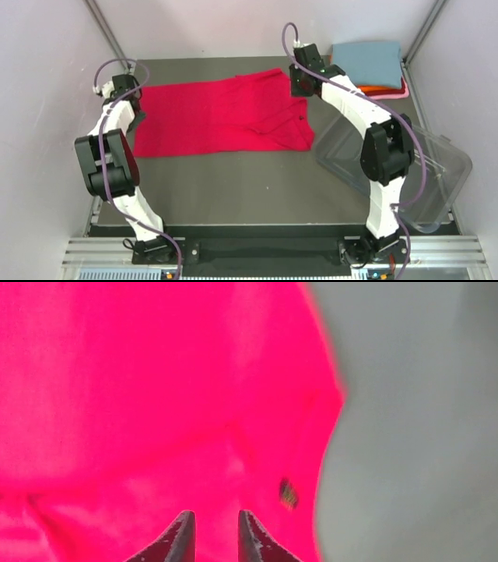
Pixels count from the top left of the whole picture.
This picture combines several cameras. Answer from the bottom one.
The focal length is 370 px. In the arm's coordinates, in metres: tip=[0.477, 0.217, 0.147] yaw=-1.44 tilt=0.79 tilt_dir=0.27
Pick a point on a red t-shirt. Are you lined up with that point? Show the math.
Red t-shirt: pixel (112, 379)
Going straight down, the gripper lands at: (239, 479)
Offset right in the image ≈ -0.094 m
Offset up in the image ≈ 0.072 m
Image right, in the arm's axes = (cos(yaw), sin(yaw)) = (cos(-1.44), sin(-1.44)) = (0.130, -0.991)
Image up, in the arm's axes = (-sin(yaw), cos(yaw)) = (0.991, 0.130)
Move = offset right * image right + offset up * image up = -0.094 * (0.130, -0.991) + 0.072 * (0.991, 0.130) = (0.059, 0.103) m
Goal = tip + move = (0.477, 0.217) + (0.059, 0.103) = (0.536, 0.320) m
Distance to move = sqrt(0.059^2 + 0.103^2) = 0.119 m
Lined up (within 0.02 m)? 0.119 >= 0.02, so no
